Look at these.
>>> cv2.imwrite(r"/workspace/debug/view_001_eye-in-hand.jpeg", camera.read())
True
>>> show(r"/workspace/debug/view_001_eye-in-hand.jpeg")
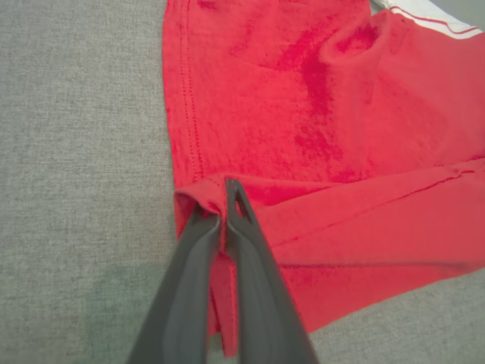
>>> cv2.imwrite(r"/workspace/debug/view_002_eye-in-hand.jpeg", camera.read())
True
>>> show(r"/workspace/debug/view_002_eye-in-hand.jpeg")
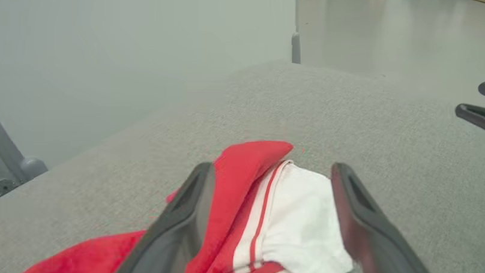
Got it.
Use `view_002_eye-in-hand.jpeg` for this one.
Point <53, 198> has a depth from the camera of 29.9 centimeters.
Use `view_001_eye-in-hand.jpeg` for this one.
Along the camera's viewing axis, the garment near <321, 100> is 17.7 centimeters out.
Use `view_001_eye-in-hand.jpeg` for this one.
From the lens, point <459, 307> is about 17.2 centimeters away.
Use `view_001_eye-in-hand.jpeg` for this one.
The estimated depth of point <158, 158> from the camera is 13.2 centimeters.
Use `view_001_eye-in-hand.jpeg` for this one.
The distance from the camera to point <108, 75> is 13.6 centimeters.
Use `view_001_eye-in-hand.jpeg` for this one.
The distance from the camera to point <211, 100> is 15.6 centimeters.
